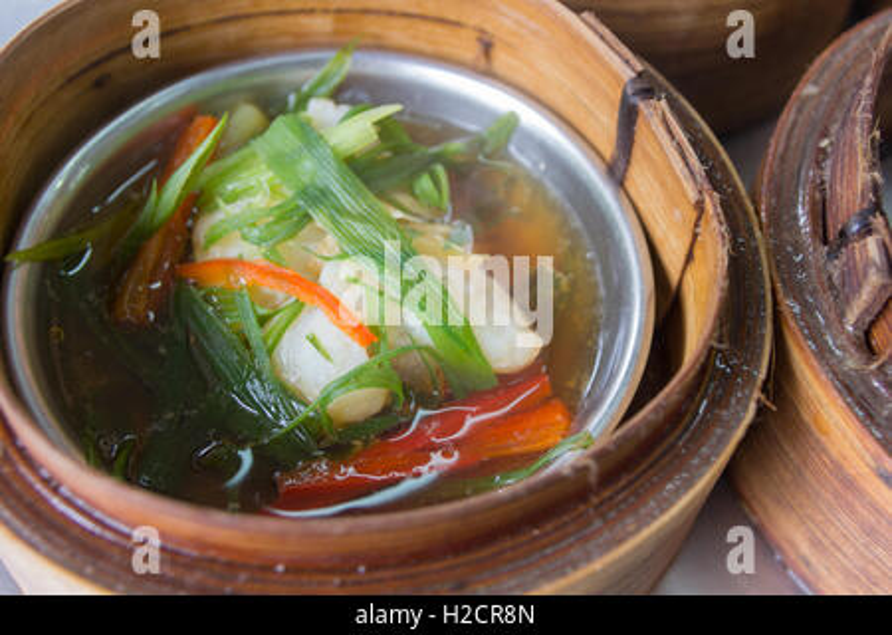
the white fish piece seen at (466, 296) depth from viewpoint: 0.233 m
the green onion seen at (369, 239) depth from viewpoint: 0.236 m
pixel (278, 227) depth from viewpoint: 0.239 m
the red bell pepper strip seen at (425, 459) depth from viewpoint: 0.225 m
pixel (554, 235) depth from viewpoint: 0.258 m
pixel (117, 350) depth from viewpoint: 0.234 m
